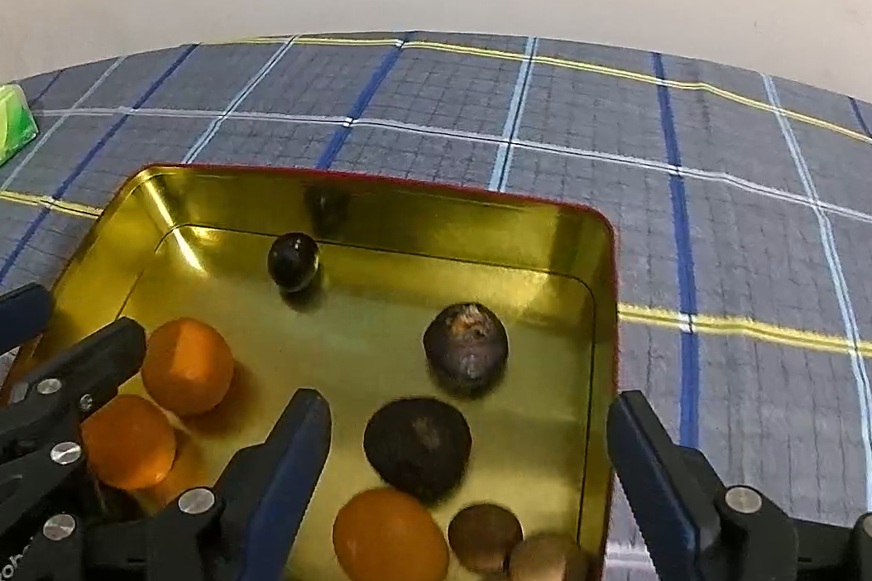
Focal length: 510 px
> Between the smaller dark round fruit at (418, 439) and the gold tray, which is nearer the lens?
smaller dark round fruit
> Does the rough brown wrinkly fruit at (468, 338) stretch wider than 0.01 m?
yes
